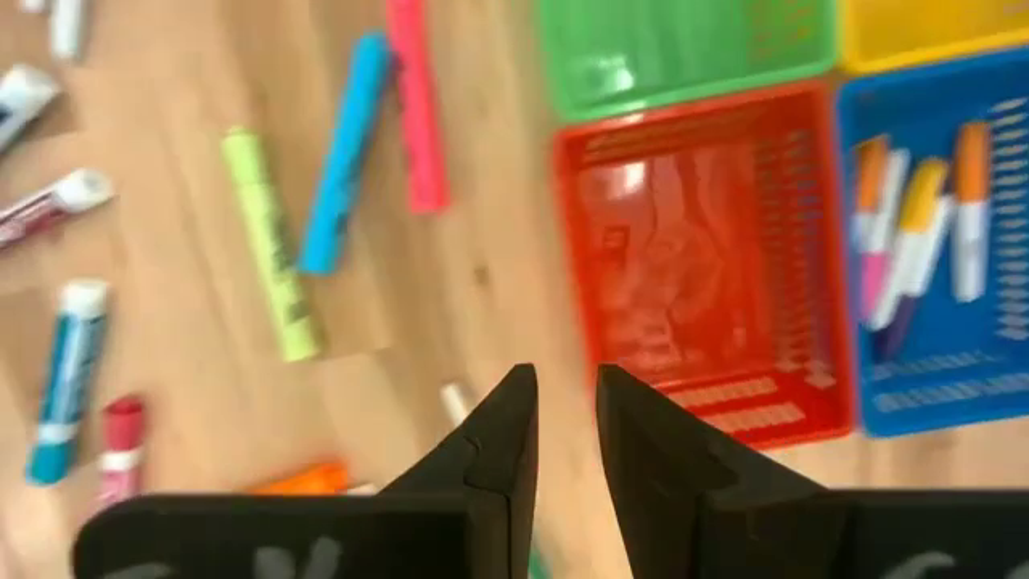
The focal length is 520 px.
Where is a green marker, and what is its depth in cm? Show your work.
Pixel: (241, 145)
Edge pixels: (236, 127), (303, 357)
Span in pixels = sqrt((303 - 236)^2 + (357 - 127)^2) = 240 px
Real span: about 11.9 cm
Distance = focal length * real span / span in pixels = 520 * 11.9 / 240 = 25.8 cm
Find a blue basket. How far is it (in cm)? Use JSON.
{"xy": [952, 383], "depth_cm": 24.6}
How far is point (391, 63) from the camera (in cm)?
25.3
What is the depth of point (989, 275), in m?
0.263
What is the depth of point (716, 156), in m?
0.263
